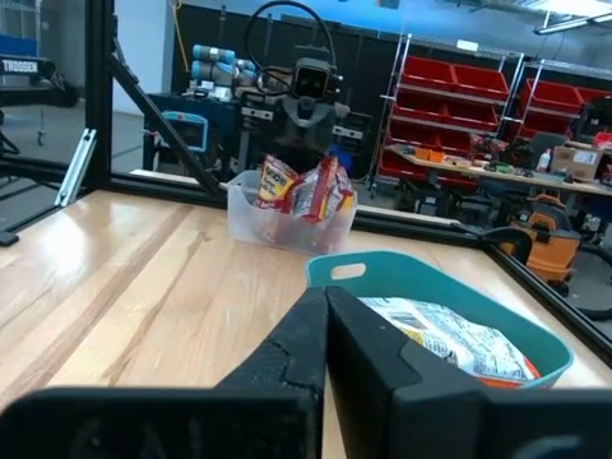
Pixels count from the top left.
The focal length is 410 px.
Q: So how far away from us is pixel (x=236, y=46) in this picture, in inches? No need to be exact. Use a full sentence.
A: The estimated depth of pixel (x=236, y=46) from the camera is 179 inches.
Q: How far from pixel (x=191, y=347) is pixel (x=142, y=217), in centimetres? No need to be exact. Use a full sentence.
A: The vector from pixel (x=142, y=217) to pixel (x=191, y=347) has a length of 34 centimetres.
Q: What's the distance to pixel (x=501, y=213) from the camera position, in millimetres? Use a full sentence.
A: The camera is separated from pixel (x=501, y=213) by 3056 millimetres.
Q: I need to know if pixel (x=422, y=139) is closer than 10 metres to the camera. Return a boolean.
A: true
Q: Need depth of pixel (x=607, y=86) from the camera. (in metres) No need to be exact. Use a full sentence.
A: From the lens, pixel (x=607, y=86) is about 4.59 metres away.
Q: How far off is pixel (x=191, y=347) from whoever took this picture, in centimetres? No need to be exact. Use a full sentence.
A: In camera coordinates, pixel (x=191, y=347) has a depth of 36 centimetres.
